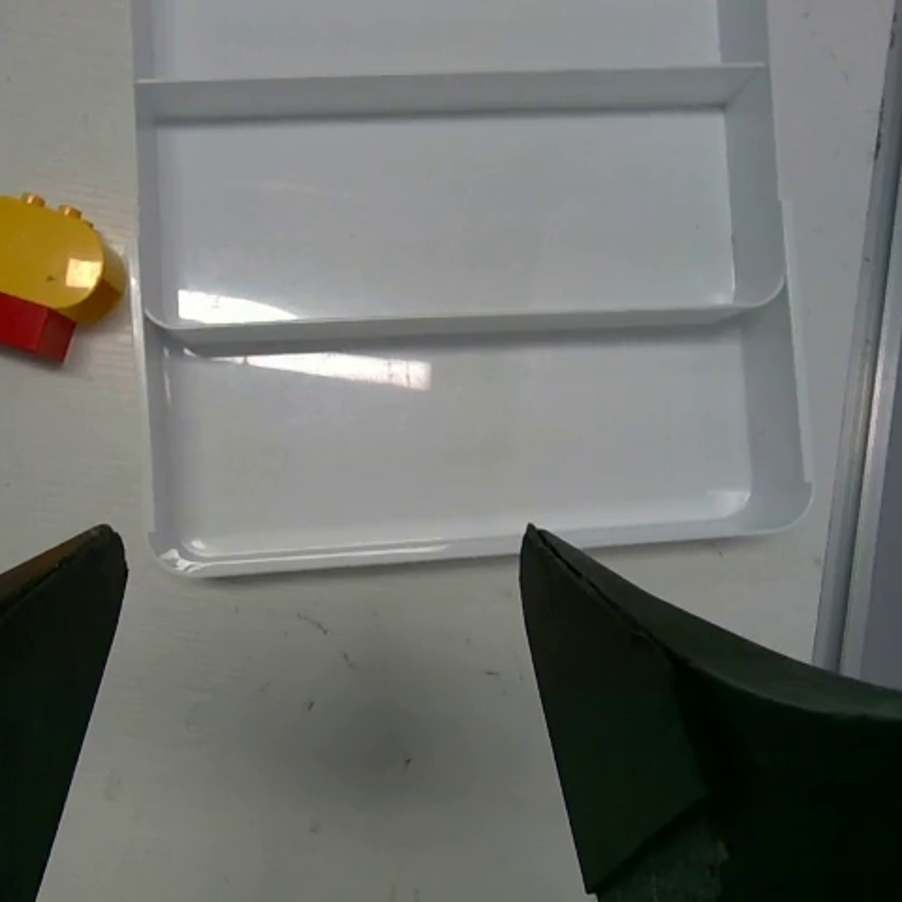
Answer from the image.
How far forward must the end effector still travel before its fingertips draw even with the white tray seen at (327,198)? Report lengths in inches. That'd be 8.6 inches.
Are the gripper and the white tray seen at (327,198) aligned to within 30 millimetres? No
